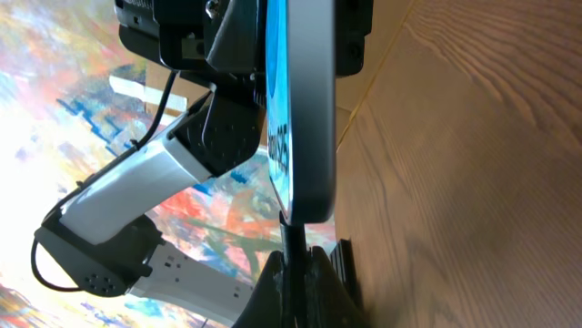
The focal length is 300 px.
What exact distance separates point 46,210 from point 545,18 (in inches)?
63.15

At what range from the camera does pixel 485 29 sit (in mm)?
410

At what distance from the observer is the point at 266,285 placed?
0.238ft

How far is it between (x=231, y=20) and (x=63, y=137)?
116.8 centimetres

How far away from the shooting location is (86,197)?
295 millimetres

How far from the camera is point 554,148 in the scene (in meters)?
0.268

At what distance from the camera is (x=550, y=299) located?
0.235 m

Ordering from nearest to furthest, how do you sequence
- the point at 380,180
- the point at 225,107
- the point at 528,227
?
the point at 225,107 → the point at 528,227 → the point at 380,180

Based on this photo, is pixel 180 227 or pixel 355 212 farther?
pixel 180 227

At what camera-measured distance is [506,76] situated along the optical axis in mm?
348

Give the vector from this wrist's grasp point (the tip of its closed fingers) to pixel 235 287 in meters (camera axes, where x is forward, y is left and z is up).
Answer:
(0.352, 0.079, -0.154)

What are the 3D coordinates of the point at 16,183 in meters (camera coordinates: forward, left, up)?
(1.127, 1.046, -0.081)

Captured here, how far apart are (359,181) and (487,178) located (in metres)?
0.360

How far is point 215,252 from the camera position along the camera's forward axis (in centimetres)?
130.3

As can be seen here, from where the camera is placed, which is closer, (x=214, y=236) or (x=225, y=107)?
(x=225, y=107)

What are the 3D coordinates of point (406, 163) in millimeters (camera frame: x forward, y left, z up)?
(508, -205, -2)

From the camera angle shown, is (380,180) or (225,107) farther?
(380,180)

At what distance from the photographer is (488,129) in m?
0.350

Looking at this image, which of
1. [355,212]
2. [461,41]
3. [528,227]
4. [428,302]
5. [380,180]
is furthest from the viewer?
[355,212]

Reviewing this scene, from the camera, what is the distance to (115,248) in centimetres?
35.1

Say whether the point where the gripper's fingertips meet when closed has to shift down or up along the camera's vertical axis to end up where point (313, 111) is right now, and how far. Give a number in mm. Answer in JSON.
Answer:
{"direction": "up", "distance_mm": 42}

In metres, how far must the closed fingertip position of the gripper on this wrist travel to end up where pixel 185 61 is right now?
0.114

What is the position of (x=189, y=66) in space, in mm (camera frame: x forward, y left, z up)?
(151, 51, 49)

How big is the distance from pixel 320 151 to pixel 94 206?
328mm

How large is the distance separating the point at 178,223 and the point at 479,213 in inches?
44.20

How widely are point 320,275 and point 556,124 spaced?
1.049 feet

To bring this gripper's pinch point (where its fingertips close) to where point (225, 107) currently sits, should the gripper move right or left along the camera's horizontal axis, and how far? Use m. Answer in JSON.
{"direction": "left", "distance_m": 0.048}
